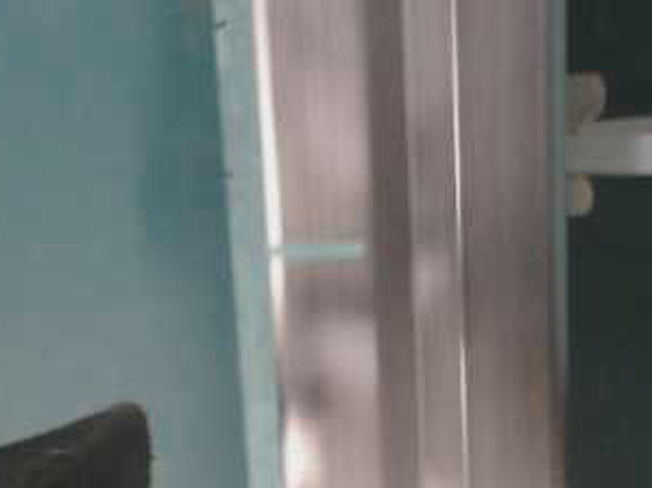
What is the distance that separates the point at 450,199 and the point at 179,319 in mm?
65

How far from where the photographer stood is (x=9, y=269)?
202 millimetres

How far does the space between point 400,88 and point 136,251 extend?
66 millimetres

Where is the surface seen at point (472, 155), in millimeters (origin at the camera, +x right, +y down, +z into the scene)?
(15, -9, 149)

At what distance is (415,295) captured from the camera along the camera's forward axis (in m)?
0.153

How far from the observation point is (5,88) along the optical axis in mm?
197

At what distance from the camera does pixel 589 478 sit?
207mm

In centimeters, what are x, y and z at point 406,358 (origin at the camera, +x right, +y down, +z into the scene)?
(0.9, 1.2, 15.4)

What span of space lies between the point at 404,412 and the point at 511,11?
0.146ft

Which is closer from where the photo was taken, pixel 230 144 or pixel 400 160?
pixel 400 160

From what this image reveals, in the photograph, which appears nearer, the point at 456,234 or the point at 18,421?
the point at 456,234

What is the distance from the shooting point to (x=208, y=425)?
0.678 feet

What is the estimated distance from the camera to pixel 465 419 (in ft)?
0.509

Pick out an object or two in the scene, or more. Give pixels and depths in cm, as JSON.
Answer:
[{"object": "rail", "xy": [404, 46], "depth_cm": 14.7}]

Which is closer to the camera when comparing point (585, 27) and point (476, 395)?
point (476, 395)

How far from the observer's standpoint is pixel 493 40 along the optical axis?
146 millimetres

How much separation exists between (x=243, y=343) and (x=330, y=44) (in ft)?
0.224

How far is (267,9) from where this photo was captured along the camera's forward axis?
0.145 m
